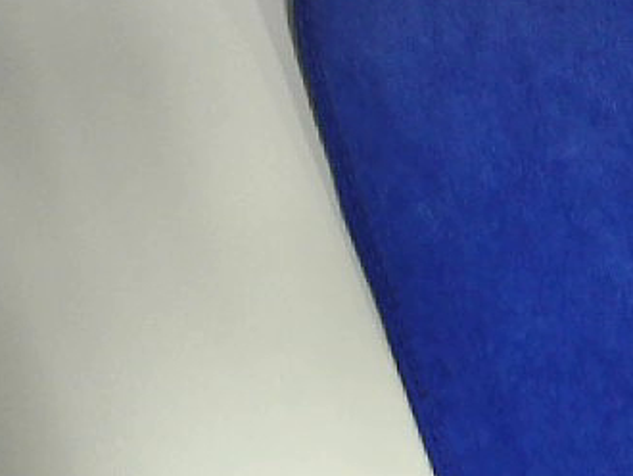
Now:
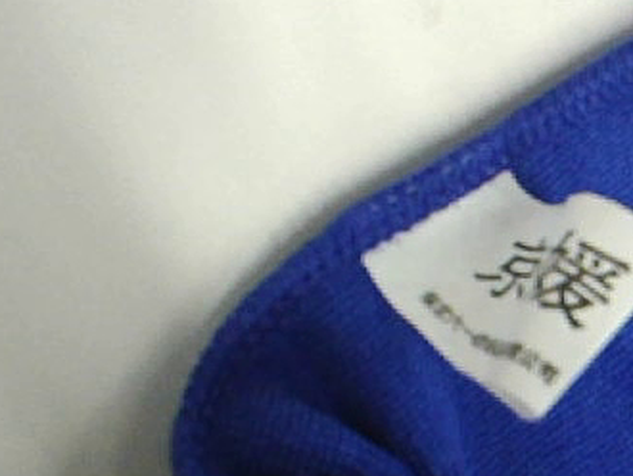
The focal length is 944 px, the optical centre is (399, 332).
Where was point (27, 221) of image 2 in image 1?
out of view
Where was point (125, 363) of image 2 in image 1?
out of view
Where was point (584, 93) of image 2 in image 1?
out of view
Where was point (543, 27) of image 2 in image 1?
out of view
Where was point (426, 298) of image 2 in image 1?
out of view
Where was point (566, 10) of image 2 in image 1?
out of view
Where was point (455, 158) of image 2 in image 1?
out of view
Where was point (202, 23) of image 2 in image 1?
out of view
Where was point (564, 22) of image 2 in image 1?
out of view
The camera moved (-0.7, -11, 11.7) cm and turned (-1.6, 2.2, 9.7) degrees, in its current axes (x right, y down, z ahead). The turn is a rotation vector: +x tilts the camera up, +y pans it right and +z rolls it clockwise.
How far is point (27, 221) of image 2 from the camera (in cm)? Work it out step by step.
In image 1: out of view, so can't triangulate
Depth by eye ≈ 10.1 cm
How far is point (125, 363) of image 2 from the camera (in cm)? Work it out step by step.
In image 1: out of view, so can't triangulate
Depth by eye ≈ 10.6 cm
